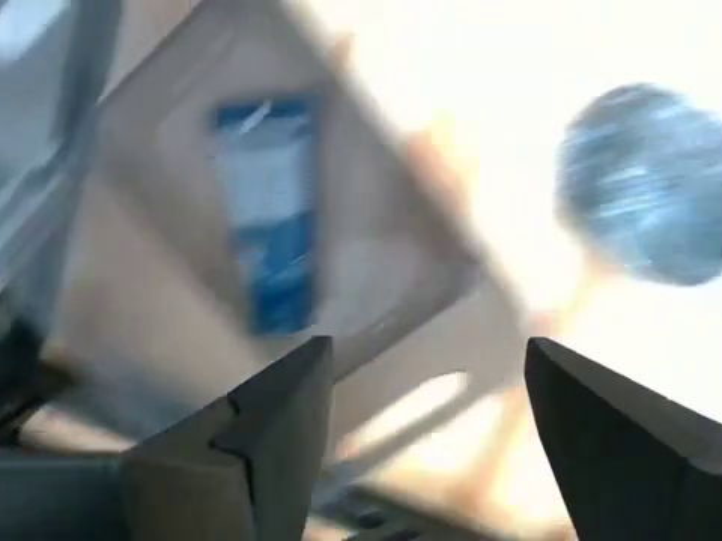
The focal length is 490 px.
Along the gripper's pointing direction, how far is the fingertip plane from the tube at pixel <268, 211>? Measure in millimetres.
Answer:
117
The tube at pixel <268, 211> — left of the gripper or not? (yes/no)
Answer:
yes
